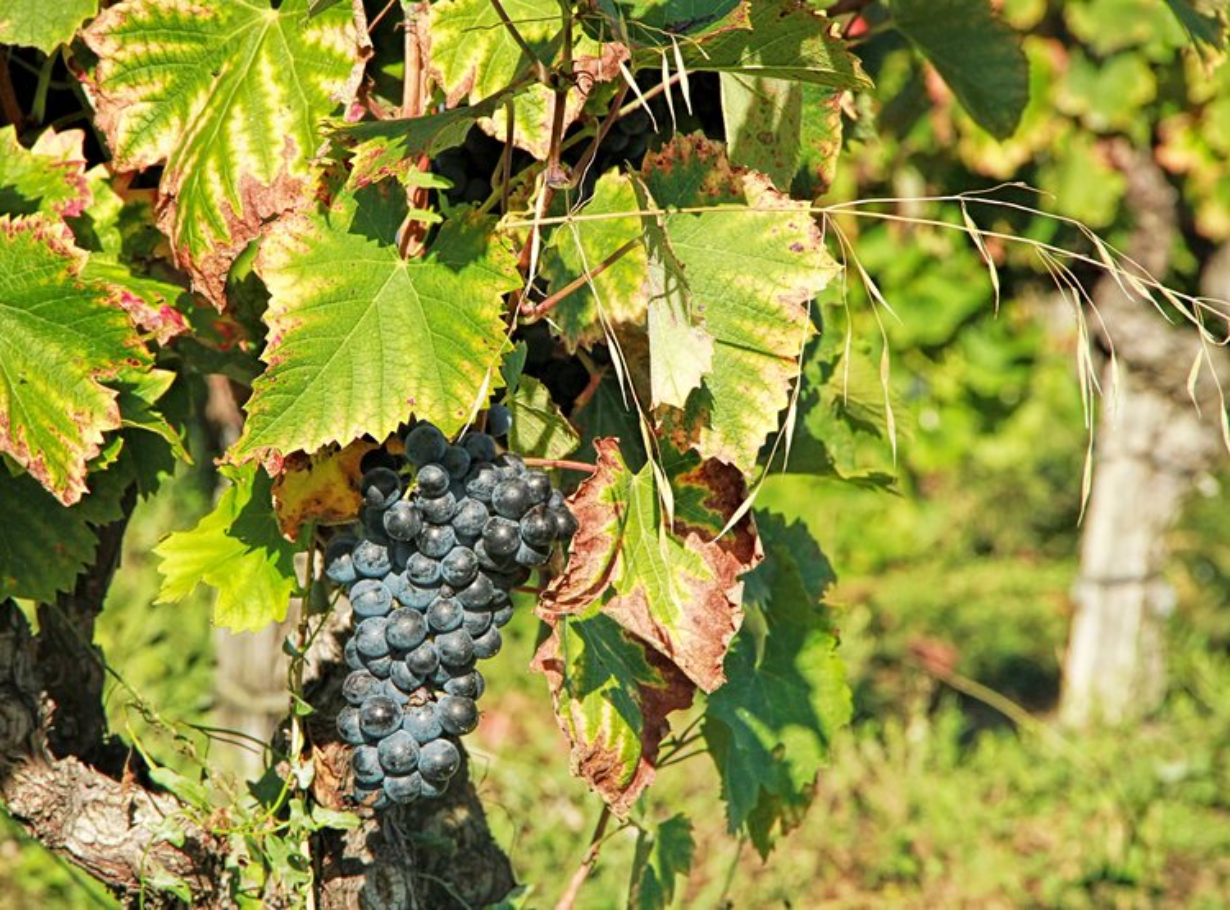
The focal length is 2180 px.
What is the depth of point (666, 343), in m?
0.760
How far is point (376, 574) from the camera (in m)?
0.784
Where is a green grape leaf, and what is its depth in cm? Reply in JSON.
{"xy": [778, 689], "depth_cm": 95.4}
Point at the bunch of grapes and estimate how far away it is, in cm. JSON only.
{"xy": [433, 599], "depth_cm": 77.5}
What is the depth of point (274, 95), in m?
0.796
